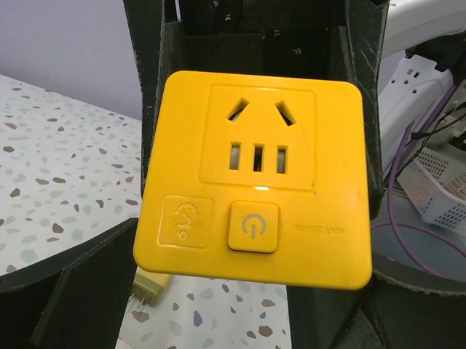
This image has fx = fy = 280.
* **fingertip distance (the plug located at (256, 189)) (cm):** 8.0
